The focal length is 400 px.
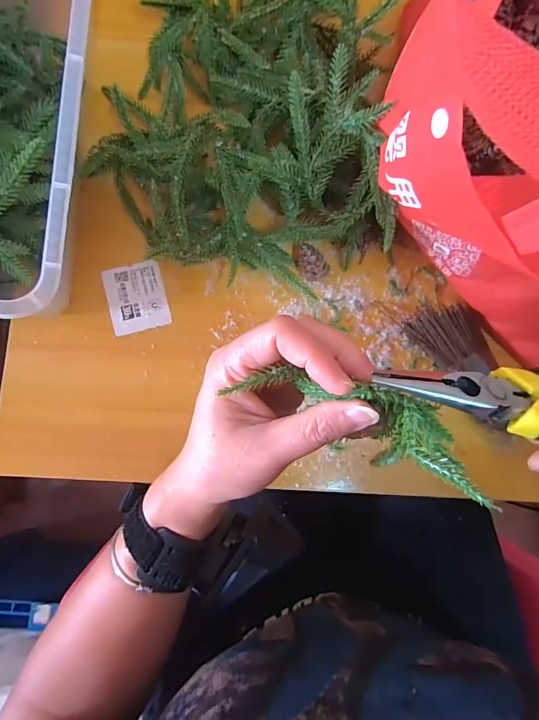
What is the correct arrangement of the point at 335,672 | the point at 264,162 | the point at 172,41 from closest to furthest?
1. the point at 335,672
2. the point at 264,162
3. the point at 172,41

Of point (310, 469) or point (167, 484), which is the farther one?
point (310, 469)

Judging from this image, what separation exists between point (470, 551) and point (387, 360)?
0.209 m

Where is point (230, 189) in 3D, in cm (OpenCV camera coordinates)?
(-3.1, -13.5, 31.2)

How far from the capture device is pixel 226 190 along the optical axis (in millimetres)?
310

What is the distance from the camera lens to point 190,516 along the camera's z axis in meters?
0.211

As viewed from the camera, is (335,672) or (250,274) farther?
(250,274)

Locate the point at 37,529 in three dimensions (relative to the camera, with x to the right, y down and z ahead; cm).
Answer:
(-49.1, 35.7, 83.6)

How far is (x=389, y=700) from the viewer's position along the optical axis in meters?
0.191

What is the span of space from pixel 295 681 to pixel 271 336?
16.5 centimetres

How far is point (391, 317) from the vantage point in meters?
0.360

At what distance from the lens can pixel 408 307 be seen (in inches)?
14.15

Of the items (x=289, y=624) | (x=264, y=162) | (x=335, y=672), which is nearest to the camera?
(x=335, y=672)

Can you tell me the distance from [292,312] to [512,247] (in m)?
0.182

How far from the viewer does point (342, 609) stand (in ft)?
0.901

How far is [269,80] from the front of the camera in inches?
12.29

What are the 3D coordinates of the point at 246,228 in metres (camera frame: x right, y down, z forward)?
(-0.020, -0.113, 0.339)

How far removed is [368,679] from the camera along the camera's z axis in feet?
0.651

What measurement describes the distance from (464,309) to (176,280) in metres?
0.249

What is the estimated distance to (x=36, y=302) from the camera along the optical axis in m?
0.198

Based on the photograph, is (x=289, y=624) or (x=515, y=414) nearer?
(x=515, y=414)

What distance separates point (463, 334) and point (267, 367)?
0.755 ft

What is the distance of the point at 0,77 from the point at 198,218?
17.5 centimetres
